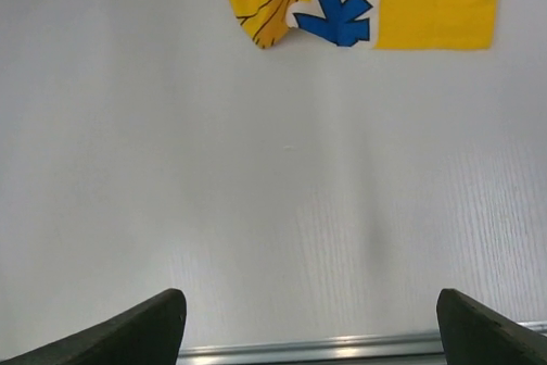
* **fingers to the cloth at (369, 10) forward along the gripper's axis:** 0.290 metres.
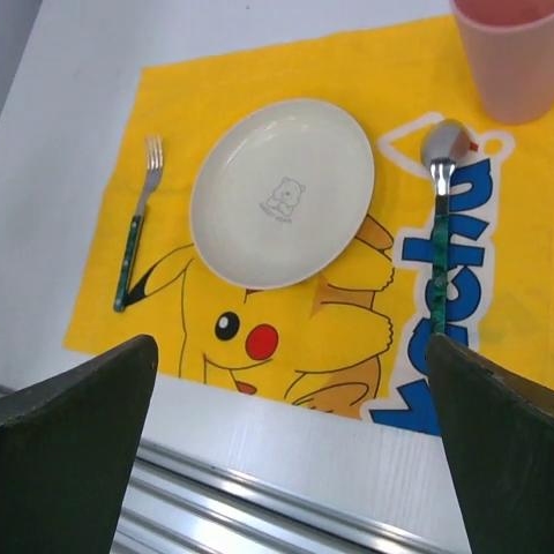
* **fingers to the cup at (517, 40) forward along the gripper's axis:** 0.217 metres.
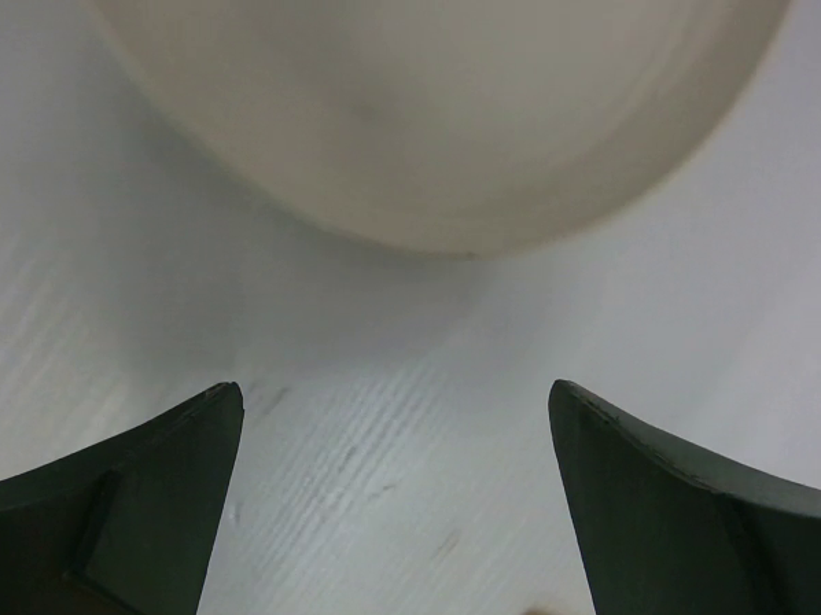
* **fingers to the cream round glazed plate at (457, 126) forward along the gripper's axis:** 0.068 metres.
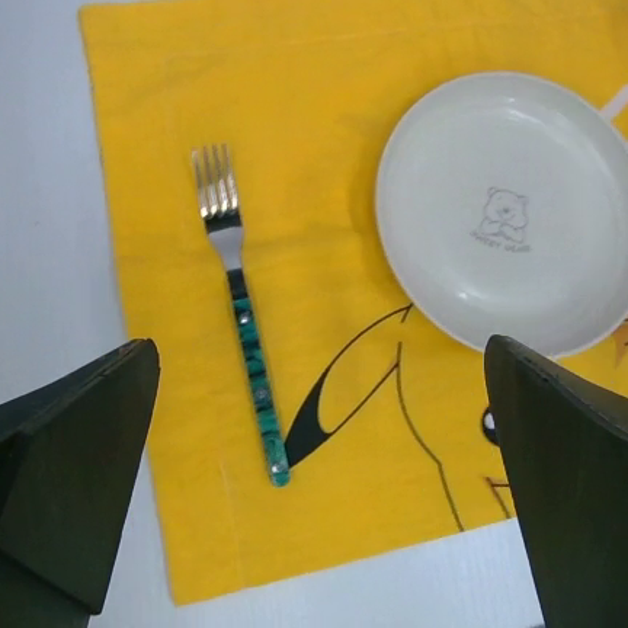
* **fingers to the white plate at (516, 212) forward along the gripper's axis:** 0.214 metres.
